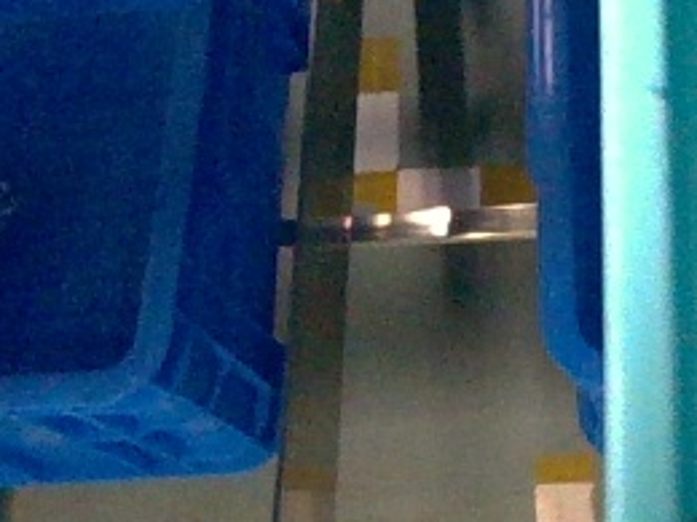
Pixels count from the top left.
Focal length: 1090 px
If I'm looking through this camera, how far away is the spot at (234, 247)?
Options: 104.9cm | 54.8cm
54.8cm
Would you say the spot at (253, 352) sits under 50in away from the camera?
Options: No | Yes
Yes
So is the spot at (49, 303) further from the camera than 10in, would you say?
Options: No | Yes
Yes
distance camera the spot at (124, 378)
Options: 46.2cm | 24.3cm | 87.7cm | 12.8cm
46.2cm
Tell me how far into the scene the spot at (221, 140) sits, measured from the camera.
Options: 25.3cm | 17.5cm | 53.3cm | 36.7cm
53.3cm
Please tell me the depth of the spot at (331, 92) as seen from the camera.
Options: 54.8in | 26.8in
26.8in
